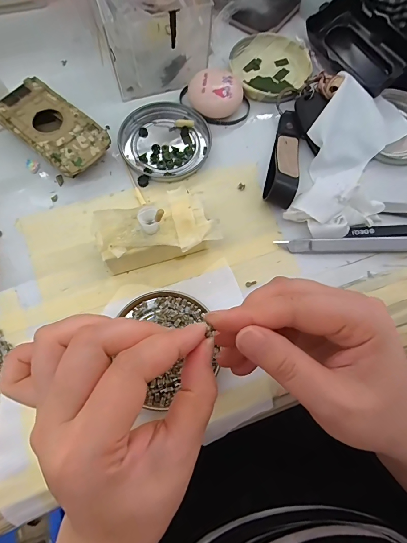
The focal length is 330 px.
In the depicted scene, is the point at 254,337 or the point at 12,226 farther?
the point at 12,226

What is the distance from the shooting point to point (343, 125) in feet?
0.945

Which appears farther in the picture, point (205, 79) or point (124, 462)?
point (205, 79)

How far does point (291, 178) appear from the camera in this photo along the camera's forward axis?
0.260 meters

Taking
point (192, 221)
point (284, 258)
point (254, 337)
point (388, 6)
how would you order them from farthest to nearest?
point (388, 6) > point (284, 258) > point (192, 221) > point (254, 337)

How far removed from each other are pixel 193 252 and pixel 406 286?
0.547ft

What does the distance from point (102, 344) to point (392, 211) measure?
25.7cm

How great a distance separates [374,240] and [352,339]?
0.131 m

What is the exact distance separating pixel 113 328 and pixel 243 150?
21.5 cm

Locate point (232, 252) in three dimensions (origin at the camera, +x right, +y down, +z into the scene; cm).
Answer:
(2.3, -1.5, 26.4)

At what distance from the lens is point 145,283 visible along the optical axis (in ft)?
0.825

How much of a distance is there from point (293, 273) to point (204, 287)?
0.238 ft

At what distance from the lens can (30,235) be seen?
10.41 inches

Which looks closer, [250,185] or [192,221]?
[192,221]

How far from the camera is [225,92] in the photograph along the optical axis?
289 millimetres

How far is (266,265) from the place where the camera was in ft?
0.860

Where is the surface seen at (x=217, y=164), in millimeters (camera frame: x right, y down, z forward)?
(13, -95, 293)

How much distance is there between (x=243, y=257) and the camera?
26.4cm

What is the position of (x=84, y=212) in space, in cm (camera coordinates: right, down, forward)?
(-9.8, -4.9, 27.2)

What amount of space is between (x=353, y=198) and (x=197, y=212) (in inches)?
5.06

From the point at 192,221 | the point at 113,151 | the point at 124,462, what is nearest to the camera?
the point at 124,462

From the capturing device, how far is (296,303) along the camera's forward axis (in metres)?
0.165

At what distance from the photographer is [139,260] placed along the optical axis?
24.0 centimetres
